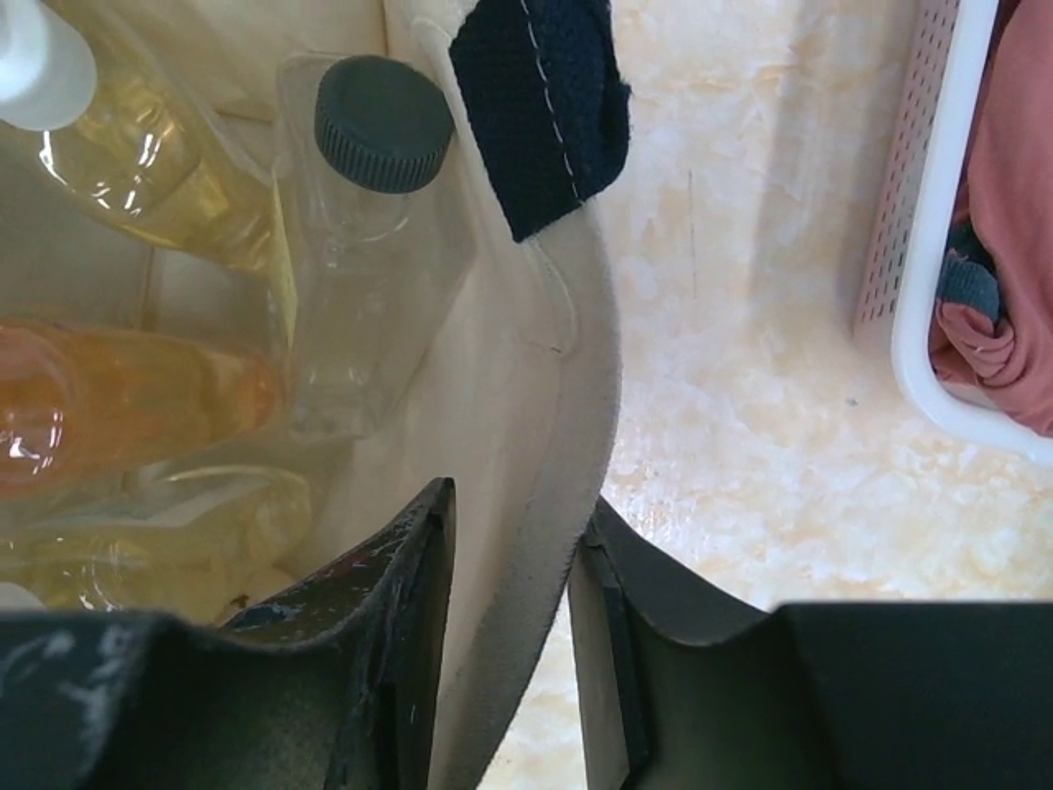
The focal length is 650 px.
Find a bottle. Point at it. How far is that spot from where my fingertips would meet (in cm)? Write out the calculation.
Where the fingertips would meet: pixel (509, 488), depth ≈ 14.9 cm
Bottle: pixel (96, 116), depth ≈ 17.5 cm
Ahead = object depth - fingertip depth = 17.5 - 14.9 = 2.6 cm
Right of the fingertips ≈ -11.4 cm
Down from the fingertips ≈ -9.8 cm
Straight-line distance = √(ahead² + right² + down²) = √(2.6² + (-11.4)² + (-9.8)²) = 15.3 cm
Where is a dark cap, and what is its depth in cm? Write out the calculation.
Position in the image: (382, 116)
Edges: (317, 105), (448, 144)
Size in the image = √((448 - 317)² + (144 - 105)²) = 137 px
Actual size ≈ 3.3 cm
Depth = focal length · actual size / size in the image = 650 · 3.3 / 137 = 15.7 cm
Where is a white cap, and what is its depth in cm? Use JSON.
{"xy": [50, 74], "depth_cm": 15.6}
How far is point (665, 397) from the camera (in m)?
0.35
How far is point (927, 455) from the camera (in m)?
0.36
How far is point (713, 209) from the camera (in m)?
0.34
